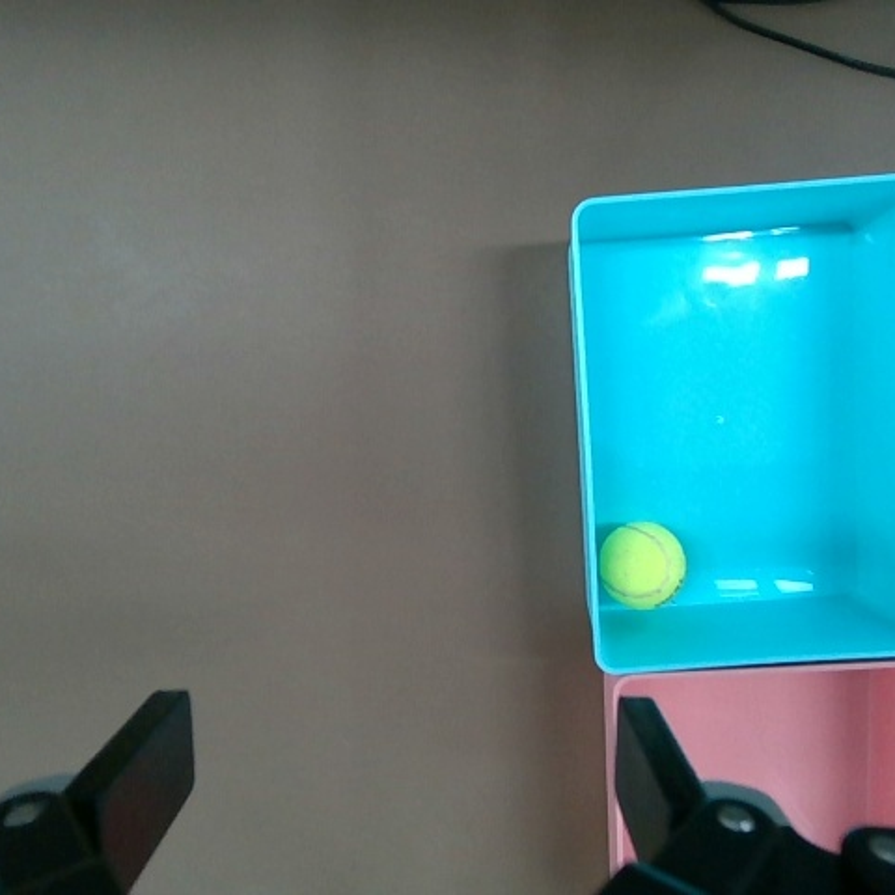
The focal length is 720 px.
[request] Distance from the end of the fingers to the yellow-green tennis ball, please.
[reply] The yellow-green tennis ball is 0.39 metres away.
